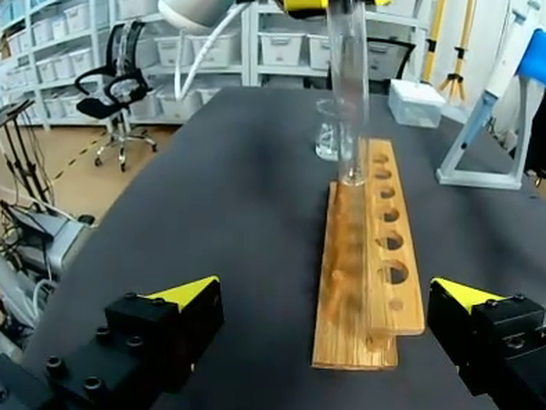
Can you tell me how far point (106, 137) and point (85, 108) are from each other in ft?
2.265

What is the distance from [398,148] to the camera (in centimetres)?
47.8

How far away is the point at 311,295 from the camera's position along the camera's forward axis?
0.877 ft

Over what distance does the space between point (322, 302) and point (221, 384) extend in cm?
11.5

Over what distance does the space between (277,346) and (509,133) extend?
8.751ft

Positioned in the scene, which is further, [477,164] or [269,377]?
[477,164]

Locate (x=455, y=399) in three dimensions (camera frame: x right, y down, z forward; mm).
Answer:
(136, 166, 165)

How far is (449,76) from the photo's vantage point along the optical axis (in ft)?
5.360

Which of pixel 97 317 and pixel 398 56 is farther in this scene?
pixel 398 56

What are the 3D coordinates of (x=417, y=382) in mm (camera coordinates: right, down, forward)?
(109, 150, 185)

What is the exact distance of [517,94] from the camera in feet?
6.003

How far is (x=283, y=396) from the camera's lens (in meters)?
0.193

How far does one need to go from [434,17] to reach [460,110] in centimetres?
125.9

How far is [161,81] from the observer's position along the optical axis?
228.7 cm

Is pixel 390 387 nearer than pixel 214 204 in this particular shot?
Yes

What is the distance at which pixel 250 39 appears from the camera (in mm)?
1692

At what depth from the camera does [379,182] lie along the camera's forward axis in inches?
10.28

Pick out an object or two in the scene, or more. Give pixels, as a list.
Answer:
- glass beaker (324, 132)
- rack (365, 270)
- tube (341, 65)
